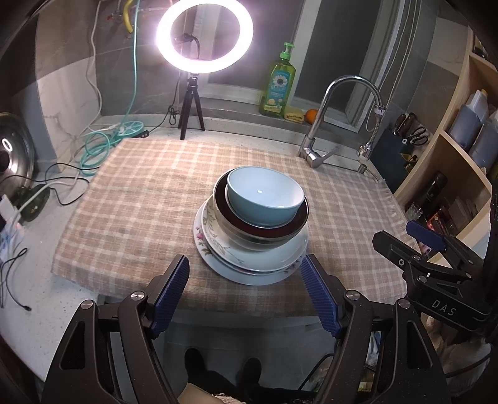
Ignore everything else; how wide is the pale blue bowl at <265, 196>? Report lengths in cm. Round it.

about 10 cm

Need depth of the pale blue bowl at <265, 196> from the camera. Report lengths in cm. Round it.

about 28 cm

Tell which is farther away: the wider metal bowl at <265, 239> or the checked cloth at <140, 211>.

the checked cloth

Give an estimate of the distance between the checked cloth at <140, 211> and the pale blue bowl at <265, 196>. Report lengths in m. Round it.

about 0.25 m

